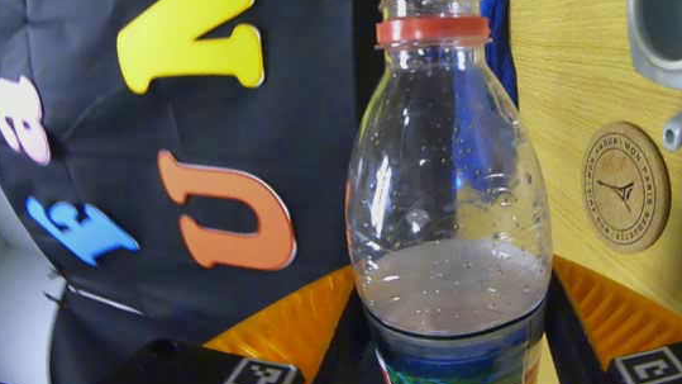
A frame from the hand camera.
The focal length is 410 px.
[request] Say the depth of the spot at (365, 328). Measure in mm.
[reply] 124 mm
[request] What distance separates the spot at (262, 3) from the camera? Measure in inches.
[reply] 20.7 in
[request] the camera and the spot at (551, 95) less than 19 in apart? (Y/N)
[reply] Y
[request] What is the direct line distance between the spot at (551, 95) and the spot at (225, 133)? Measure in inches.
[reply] 20.7 in
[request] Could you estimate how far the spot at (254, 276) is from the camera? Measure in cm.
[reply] 83.4 cm
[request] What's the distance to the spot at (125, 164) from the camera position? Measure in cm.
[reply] 75.6 cm
